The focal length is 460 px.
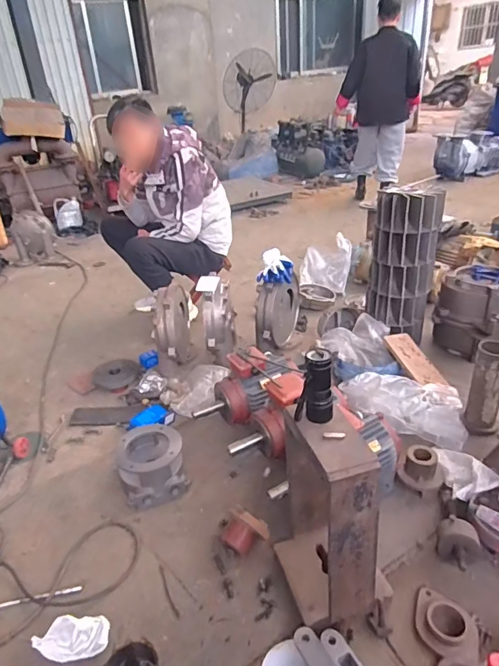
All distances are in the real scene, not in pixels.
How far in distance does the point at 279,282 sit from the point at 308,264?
2.709ft

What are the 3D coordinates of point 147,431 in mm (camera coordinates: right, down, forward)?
(-309, 295, 1363)

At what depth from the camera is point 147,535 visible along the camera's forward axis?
1.173 meters

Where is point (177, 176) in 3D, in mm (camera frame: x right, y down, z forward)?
(-298, -640, 1850)

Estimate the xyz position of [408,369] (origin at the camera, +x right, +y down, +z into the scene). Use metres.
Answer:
(0.547, 0.124, 1.614)

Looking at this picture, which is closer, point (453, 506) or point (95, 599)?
point (95, 599)

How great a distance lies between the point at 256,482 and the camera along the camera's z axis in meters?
1.309

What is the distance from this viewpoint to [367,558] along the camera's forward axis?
2.916ft

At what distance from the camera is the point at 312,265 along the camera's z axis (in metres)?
2.459

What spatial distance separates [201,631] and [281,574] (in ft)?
0.700

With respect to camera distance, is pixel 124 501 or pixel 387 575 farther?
pixel 124 501

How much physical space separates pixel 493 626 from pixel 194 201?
5.517ft

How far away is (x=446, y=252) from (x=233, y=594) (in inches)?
72.18

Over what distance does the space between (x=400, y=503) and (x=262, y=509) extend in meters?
0.359

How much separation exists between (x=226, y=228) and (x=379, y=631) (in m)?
1.613

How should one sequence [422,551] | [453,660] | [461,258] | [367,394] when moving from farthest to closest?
[461,258] → [367,394] → [422,551] → [453,660]

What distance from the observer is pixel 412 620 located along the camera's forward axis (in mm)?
967

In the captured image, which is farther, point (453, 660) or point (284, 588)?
point (284, 588)

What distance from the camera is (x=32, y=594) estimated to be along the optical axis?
3.413 feet

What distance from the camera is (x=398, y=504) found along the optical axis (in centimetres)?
119.7

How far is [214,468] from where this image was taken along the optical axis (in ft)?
4.463

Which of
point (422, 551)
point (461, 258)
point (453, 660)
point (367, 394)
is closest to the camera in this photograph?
point (453, 660)

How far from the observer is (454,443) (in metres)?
1.379
